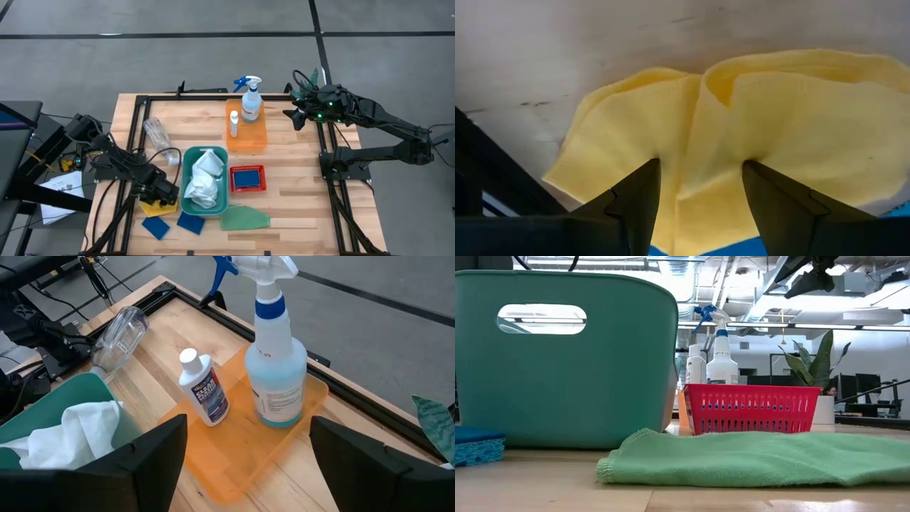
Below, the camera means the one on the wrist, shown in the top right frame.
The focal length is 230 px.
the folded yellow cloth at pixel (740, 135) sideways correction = 0.014m right.
